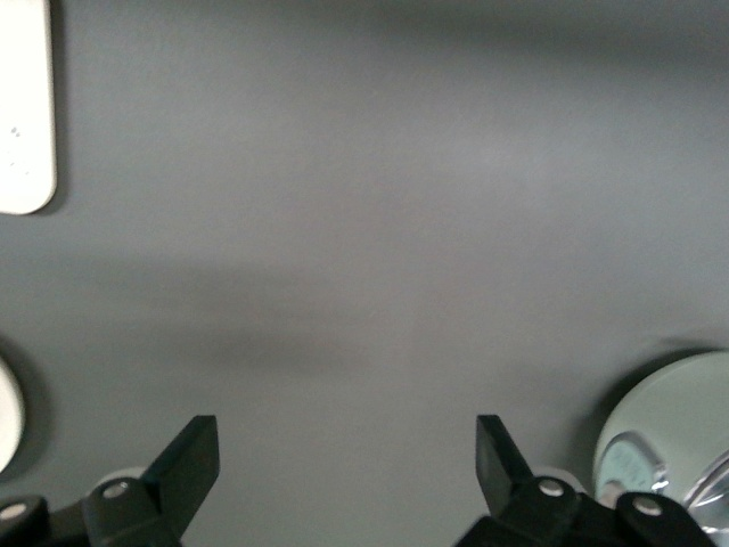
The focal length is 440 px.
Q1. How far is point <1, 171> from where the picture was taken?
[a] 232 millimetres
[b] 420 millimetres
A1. b

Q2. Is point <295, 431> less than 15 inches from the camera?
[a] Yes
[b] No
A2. b

